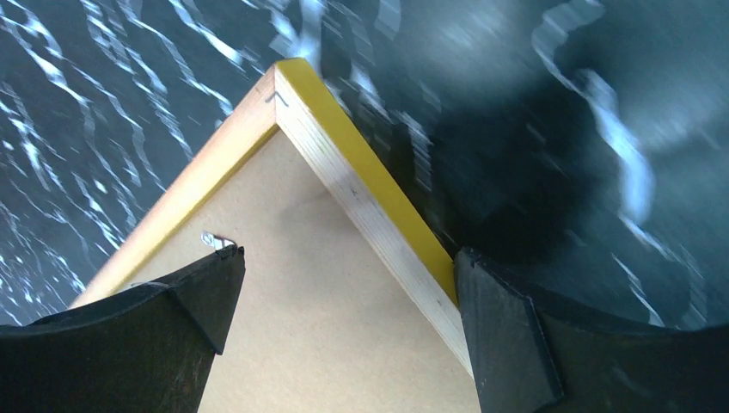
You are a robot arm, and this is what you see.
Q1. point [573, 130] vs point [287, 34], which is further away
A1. Point [287, 34] lies farther out.

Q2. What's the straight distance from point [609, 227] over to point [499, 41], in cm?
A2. I'd say 7 cm.

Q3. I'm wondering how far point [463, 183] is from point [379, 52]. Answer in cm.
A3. Approximately 6 cm.

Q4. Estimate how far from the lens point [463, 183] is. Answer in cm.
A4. Its depth is about 14 cm.

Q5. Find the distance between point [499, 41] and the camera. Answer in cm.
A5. Roughly 12 cm from the viewpoint.

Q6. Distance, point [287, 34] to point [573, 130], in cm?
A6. Approximately 11 cm.

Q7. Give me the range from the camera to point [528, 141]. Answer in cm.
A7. Estimated at 12 cm.

